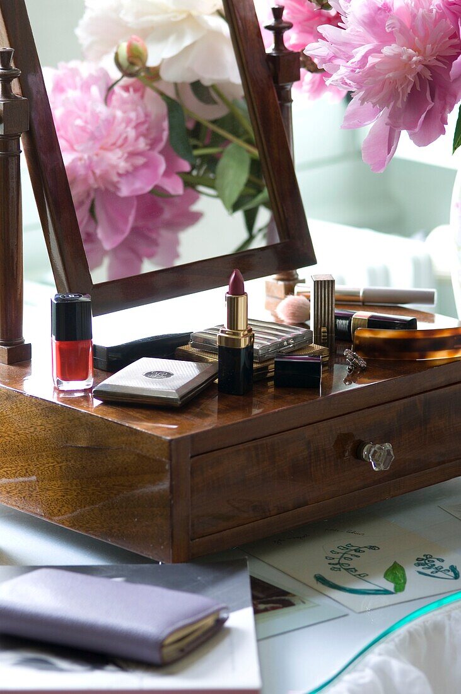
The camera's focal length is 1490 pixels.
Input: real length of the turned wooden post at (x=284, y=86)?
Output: 232 mm
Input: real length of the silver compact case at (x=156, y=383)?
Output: 76 mm
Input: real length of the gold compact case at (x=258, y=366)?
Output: 100 mm
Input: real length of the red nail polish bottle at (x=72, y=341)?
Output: 60 mm
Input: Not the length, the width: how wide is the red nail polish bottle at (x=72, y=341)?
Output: 25 mm
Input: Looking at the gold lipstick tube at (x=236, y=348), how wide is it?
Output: 22 mm
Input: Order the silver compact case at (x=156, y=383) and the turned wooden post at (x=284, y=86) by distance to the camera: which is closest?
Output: the silver compact case
